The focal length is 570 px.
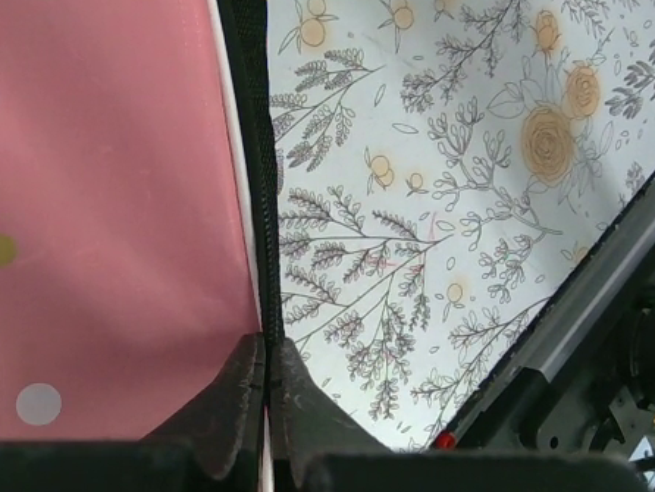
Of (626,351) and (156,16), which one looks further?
(626,351)

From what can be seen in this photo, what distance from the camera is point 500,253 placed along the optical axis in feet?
0.94

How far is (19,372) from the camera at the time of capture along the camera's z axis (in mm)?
152

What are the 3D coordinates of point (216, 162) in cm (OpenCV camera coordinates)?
(-3.1, -2.3, 15.9)

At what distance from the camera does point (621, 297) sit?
0.33m

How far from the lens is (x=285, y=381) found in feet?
0.35

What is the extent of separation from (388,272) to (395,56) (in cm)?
9.2

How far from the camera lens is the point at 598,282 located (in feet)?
1.07

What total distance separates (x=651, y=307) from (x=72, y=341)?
296 mm

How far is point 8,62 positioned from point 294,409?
0.13m

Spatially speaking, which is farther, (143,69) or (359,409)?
(359,409)

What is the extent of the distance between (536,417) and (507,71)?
0.17 metres

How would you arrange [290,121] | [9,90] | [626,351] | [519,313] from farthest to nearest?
[626,351]
[519,313]
[290,121]
[9,90]

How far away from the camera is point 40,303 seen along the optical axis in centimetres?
15.3

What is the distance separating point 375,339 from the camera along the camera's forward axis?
0.24 metres

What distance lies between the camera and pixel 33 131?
154 millimetres

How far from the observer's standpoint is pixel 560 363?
30.7 centimetres

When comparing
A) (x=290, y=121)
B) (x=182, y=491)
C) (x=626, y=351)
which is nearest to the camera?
(x=182, y=491)

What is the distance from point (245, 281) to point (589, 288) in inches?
9.23

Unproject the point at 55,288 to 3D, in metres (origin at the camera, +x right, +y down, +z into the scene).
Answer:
(-0.077, 0.012, 0.154)

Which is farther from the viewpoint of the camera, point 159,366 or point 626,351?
point 626,351

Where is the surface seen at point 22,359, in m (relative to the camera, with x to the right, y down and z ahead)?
(-0.086, 0.032, 0.152)

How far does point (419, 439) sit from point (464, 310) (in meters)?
0.06
